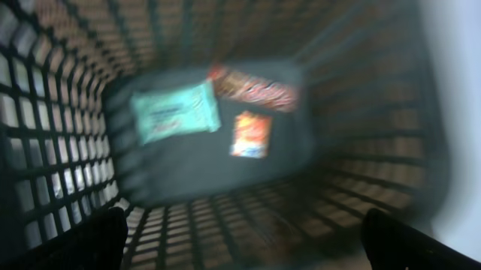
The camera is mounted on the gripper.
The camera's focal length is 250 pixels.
How far left or right, up or down, and forward or back must the fingertips move to reach the basket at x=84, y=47?
A. 0.18m to the left / 0.04m up / 0.23m forward
B. 0.18m to the right / 0.04m up / 0.23m forward
C. 0.18m to the right / 0.04m down / 0.23m forward
D. 0.18m to the left / 0.04m down / 0.23m forward
A

